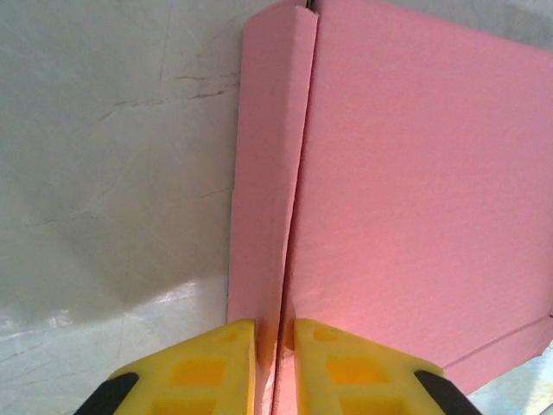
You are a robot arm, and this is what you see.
Operator: What lateral offset separates the thin pink card paper box @ (392, 199) from the gripper's fingertips?
a) right: 3.6 cm b) left: 3.6 cm
Robot: a
Operator: What's the depth to the thin pink card paper box @ (392, 199)?
a) 6.4 cm b) 10.2 cm c) 16.3 cm
Robot: b
